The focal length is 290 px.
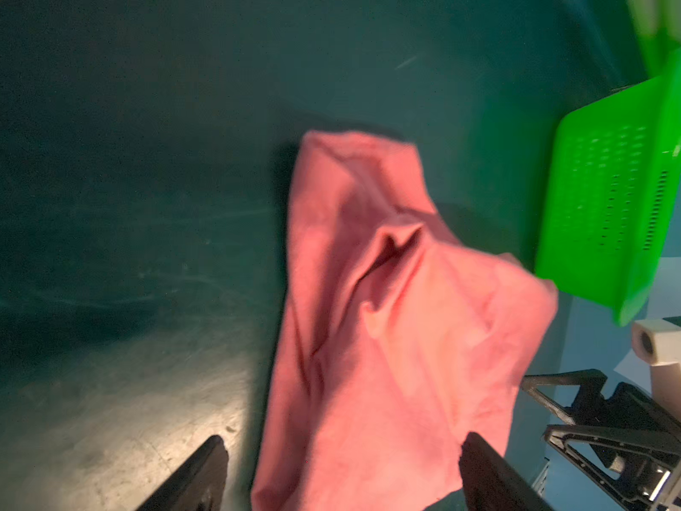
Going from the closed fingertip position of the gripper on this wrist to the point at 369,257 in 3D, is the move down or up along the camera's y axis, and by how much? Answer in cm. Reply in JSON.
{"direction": "up", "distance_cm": 5.3}

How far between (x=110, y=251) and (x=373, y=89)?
152 mm

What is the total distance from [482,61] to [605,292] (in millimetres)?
250

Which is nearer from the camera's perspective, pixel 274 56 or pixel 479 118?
pixel 274 56

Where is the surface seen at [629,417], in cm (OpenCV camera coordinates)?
(26.4, 13.8, 25.0)

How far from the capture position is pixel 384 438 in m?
0.16

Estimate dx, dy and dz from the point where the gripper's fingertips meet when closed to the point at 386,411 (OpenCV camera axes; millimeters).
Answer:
(25, 28, 66)

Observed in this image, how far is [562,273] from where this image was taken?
0.33 m

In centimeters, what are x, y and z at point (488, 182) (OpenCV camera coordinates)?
(14.3, -6.5, 27.5)

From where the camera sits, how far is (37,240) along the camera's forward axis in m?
0.10

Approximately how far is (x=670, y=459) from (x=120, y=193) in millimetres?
370

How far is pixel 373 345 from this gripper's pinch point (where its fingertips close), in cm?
6.1

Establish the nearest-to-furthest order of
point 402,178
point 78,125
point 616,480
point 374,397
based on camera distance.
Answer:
point 78,125 < point 374,397 < point 402,178 < point 616,480

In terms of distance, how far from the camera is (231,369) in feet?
0.47

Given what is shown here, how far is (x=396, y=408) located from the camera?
0.16 metres

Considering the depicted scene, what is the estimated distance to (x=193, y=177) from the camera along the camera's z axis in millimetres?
121

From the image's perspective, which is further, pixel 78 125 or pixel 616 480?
pixel 616 480

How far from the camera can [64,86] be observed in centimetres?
9.5

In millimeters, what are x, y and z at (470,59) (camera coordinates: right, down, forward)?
(103, -144, 228)

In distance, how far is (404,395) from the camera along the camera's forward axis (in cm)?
17.2

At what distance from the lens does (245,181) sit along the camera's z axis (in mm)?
134

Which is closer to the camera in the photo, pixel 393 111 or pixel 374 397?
pixel 374 397

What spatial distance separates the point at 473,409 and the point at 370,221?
0.18 m

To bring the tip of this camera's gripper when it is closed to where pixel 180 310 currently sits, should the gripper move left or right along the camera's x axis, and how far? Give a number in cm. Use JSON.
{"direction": "left", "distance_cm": 7.0}

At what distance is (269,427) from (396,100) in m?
0.20

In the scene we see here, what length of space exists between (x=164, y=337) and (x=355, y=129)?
0.14 meters

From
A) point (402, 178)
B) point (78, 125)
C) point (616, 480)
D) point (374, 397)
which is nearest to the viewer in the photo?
point (78, 125)
